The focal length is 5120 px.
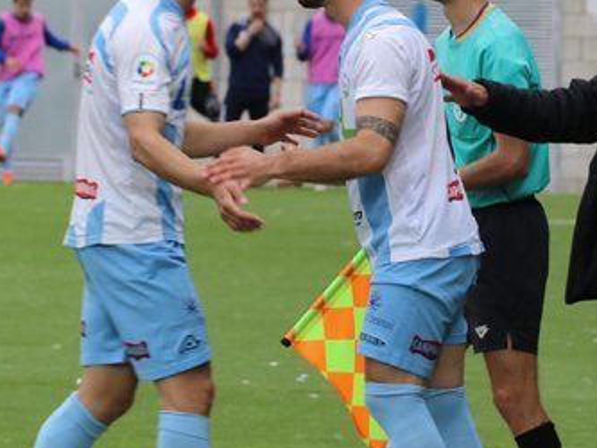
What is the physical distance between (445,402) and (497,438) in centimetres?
677

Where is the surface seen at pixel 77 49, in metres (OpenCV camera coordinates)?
(-2.50, -1.98, 57.97)

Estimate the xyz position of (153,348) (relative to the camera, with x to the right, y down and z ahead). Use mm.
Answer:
(-397, 341, 14007)

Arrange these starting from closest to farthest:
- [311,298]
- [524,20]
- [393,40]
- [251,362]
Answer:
[393,40], [251,362], [311,298], [524,20]

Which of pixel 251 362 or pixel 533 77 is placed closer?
pixel 533 77

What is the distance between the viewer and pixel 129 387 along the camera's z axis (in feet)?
47.5

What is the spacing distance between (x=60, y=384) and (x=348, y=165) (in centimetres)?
1072

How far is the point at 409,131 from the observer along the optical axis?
13.7 meters

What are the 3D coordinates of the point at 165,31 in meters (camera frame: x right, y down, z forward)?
(-0.36, -0.53, 13.95)

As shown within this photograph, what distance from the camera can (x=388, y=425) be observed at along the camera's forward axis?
13.8m

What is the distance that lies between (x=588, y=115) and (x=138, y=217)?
153 cm

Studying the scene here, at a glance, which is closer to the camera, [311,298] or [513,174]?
[513,174]

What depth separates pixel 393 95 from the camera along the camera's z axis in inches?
530

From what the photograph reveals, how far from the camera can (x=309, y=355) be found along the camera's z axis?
49.4ft

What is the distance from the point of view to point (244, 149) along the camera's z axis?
13944 mm

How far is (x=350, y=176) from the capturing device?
43.8ft

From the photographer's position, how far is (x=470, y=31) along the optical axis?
15034 millimetres

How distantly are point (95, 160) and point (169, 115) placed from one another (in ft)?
0.98

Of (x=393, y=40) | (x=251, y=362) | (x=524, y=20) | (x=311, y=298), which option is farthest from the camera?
(x=524, y=20)

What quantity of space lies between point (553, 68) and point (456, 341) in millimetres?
46270

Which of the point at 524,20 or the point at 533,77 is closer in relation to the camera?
the point at 533,77

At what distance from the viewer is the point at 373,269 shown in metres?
13.8

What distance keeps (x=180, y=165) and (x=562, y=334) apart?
1548 centimetres
